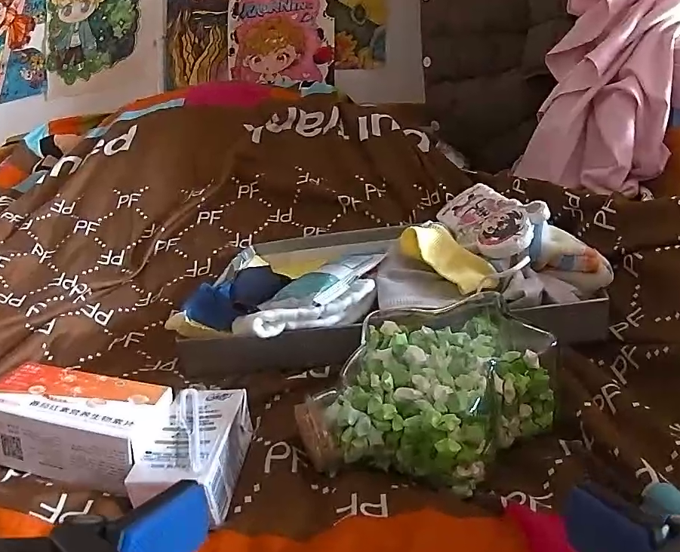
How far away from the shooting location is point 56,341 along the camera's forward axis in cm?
50.7

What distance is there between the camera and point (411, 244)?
0.458m

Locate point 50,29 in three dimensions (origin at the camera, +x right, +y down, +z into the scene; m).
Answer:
(-0.748, -0.655, 1.207)

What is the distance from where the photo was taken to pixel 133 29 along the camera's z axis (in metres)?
1.237

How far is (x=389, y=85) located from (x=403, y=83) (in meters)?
0.037

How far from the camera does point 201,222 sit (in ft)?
2.492

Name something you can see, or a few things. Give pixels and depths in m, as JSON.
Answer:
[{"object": "grey tray", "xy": [267, 351], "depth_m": 0.444}, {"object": "yellow cloth", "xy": [452, 261], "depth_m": 0.443}, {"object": "smaller white carton", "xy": [195, 446], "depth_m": 0.327}]

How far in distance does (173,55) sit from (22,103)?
1.409 ft

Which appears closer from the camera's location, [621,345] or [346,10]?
[621,345]

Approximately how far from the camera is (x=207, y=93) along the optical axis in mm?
971

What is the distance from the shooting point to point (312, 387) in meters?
0.423

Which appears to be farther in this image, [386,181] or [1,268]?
[386,181]

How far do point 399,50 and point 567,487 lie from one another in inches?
48.85

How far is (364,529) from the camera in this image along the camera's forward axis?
27.2 cm

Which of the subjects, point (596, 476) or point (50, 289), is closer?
point (596, 476)

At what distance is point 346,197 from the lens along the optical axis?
29.39 inches

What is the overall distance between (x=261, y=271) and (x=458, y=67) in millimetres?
681

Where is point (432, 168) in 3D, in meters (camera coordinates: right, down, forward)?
(0.128, -0.154, 0.780)
